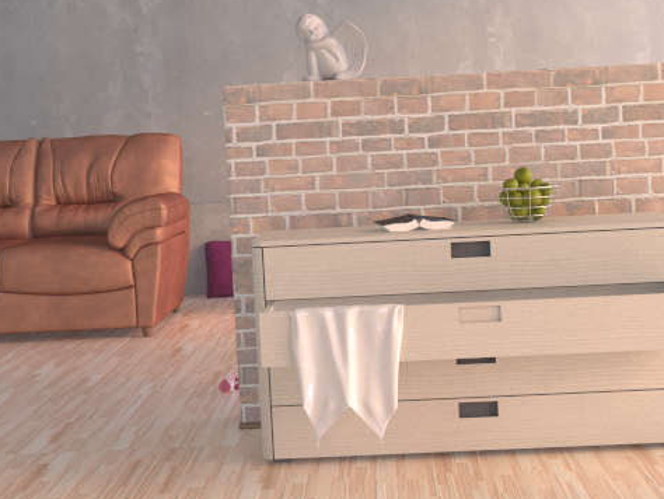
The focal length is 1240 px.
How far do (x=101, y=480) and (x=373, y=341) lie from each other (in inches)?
33.3

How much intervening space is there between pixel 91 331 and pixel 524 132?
9.92ft

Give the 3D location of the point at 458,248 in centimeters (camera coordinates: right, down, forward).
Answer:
(34, 0, 337)

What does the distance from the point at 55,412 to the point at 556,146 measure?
1.90m

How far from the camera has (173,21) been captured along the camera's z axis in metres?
7.39

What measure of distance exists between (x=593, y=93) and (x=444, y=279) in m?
0.83

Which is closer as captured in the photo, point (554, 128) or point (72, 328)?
point (554, 128)

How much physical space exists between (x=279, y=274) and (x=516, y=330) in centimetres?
66

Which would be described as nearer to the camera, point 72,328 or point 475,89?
point 475,89

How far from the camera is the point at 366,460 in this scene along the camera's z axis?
3420 millimetres

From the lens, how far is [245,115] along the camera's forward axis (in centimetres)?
378

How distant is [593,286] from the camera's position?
3.48 meters

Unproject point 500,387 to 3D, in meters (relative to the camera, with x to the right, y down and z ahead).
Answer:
(0.45, 0.37, 3.37)

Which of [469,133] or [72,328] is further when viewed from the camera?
[72,328]

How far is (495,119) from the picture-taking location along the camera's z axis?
12.3 ft

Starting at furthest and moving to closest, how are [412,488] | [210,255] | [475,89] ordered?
[210,255]
[475,89]
[412,488]

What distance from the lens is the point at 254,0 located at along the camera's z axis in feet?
24.1

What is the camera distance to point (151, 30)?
7.40 m

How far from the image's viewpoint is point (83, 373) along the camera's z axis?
4965 mm

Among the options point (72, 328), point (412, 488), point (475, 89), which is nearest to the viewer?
point (412, 488)

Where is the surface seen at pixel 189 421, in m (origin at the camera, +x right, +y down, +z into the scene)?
(-0.46, 0.55, 4.02)

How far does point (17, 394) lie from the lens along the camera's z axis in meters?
4.60

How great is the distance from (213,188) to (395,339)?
14.6ft
